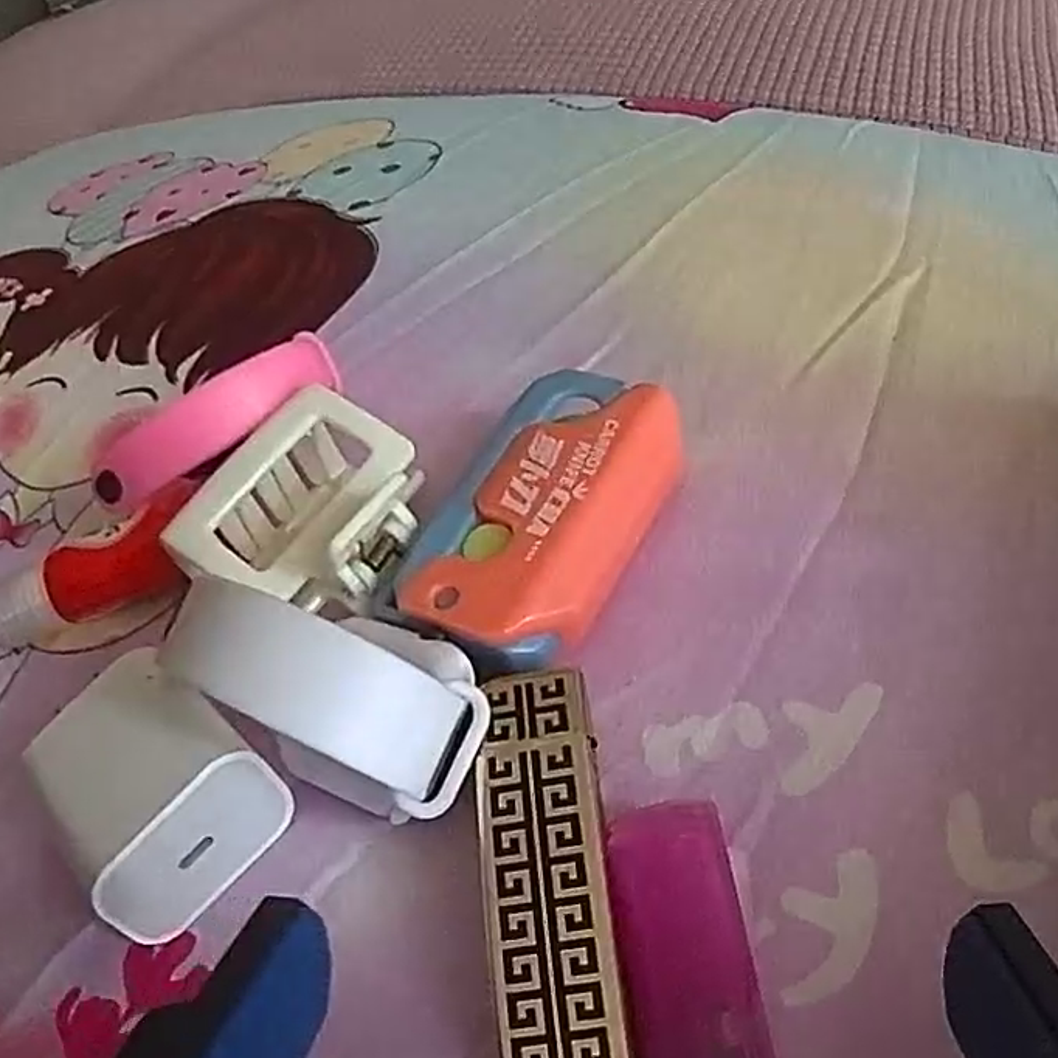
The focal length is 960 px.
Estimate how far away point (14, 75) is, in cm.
68.5
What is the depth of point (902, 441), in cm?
20.5
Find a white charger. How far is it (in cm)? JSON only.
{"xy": [155, 799], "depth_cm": 15.0}
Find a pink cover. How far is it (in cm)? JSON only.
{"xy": [768, 8], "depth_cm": 39.9}
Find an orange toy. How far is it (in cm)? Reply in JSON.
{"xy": [559, 512], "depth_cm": 18.3}
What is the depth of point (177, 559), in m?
0.185
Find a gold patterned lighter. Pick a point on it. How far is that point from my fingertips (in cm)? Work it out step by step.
Where the fingertips would meet: pixel (636, 915), depth ≈ 12.9 cm
Gold patterned lighter: pixel (559, 900), depth ≈ 14.6 cm
Ahead = object depth - fingertip depth = 14.6 - 12.9 = 1.7 cm
Right of the fingertips ≈ -1.2 cm
Down from the fingertips ≈ 0.2 cm
Straight-line distance = sqrt(ahead^2 + right^2 + down^2) = sqrt(1.7^2 + (-1.2)^2 + 0.2^2) = 2.1 cm
